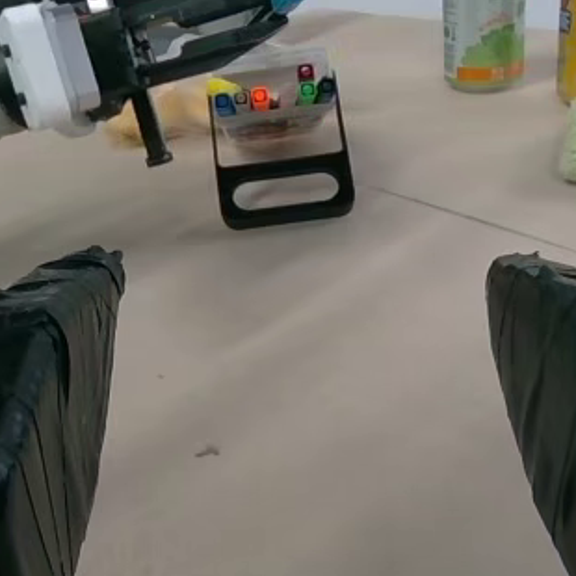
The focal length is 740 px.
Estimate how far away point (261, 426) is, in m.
0.271
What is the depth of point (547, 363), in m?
0.081
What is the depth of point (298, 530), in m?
0.226
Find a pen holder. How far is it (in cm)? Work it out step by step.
Location: (292, 140)
Opposite edges: (267, 70), (290, 221)
Size in the image = √((290 - 267)² + (221 - 70)²) = 153 px
Actual size ≈ 8.6 cm
Depth = focal length × actual size / size in the image = 740 × 8.6 / 153 = 41.6 cm
